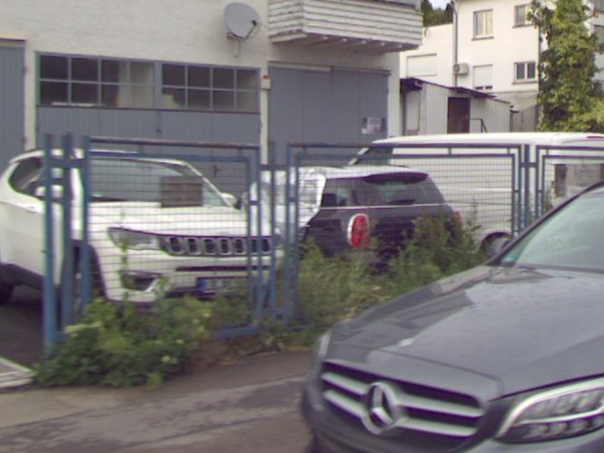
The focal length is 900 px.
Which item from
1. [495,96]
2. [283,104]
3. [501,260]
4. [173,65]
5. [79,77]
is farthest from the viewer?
[495,96]

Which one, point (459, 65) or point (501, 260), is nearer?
point (501, 260)

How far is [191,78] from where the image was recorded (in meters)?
23.1

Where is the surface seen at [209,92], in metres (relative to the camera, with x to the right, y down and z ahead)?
(-2.24, -3.20, 22.42)

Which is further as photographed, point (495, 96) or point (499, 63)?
point (499, 63)

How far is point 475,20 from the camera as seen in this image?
151ft

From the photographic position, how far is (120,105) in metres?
18.7

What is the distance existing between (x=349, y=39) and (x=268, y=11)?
205 centimetres

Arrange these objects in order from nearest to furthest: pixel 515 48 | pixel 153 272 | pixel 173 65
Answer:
1. pixel 153 272
2. pixel 173 65
3. pixel 515 48

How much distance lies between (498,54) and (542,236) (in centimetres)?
4152

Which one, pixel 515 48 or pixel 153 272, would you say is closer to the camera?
pixel 153 272

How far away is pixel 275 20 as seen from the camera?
20530mm

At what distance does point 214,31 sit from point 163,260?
44.5 feet

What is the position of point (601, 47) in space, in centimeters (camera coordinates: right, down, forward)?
(1356, -773, 3926)

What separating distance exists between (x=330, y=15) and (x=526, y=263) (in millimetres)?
16295

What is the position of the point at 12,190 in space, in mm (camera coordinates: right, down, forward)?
(-2952, -377, 9580)

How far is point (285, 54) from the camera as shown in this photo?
21056 mm

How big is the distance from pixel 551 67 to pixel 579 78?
4.09 ft

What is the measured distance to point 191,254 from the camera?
736 centimetres

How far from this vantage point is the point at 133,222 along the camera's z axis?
7.39 meters

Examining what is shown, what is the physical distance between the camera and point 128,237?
734 centimetres

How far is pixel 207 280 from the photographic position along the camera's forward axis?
711 cm

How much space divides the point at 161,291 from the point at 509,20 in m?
40.6
